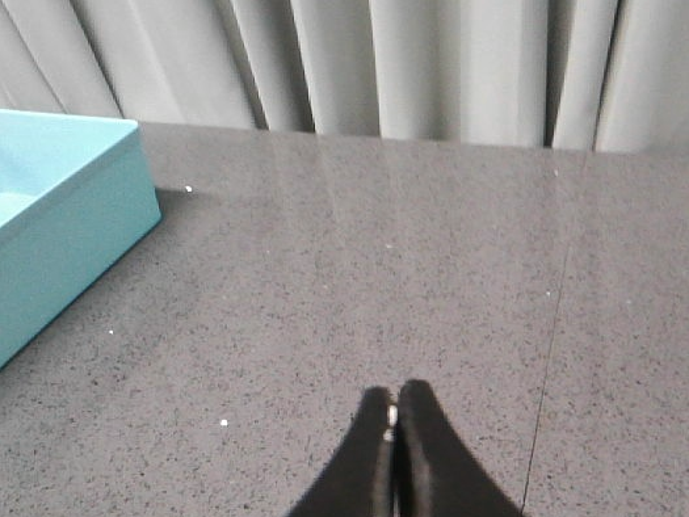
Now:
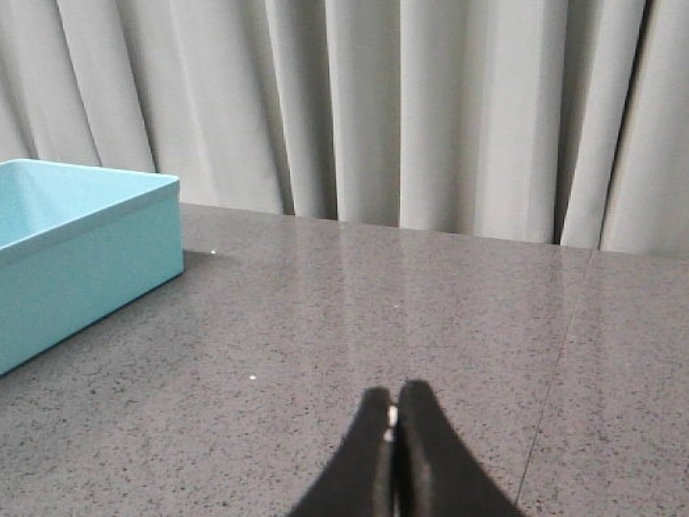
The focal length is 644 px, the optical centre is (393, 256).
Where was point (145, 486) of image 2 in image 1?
[165, 492]
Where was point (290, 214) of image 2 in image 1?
[263, 128]
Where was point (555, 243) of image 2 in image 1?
[547, 145]
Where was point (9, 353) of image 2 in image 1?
[0, 349]
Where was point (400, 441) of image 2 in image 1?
on the gripper
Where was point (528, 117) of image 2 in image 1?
[515, 14]
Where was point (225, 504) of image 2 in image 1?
[246, 506]
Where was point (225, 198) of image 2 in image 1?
[190, 114]
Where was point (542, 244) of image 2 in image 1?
[534, 149]
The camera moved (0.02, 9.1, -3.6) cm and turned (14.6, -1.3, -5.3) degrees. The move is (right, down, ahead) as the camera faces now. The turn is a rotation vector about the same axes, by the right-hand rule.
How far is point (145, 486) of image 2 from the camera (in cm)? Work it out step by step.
Same point in image 1: (165, 492)
Lens distortion: small
Without the rotation = (165, 492) rotated by (-14.6, 1.3, 5.3) degrees = (120, 673)
Disparity in y = 673 - 486 = 187 px
Pixels from centre = 673 - 256 = 417 px
Depth = (focal length · move down - pixels from centre · move ahead) / disparity = (644 · 9.1 - 417 · (-3.6)) / 187 = (5860.4 - (-1501.2)) / 187 = 7361.6 / 187 = 39.4 cm
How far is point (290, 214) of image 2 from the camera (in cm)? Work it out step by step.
Same point in image 1: (263, 128)
Lens distortion: small
Without the rotation = (263, 128) rotated by (-14.6, 1.3, 5.3) degrees = (285, 283)
Disparity in y = 283 - 214 = 69 px
Pixels from centre = 283 - 256 = 27 px
Depth = (focal length · move down - pixels from centre · move ahead) / disparity = (644 · 9.1 - 27 · (-3.6)) / 69 = (5860.4 - (-97.2)) / 69 = 5957.6 / 69 = 86.3 cm
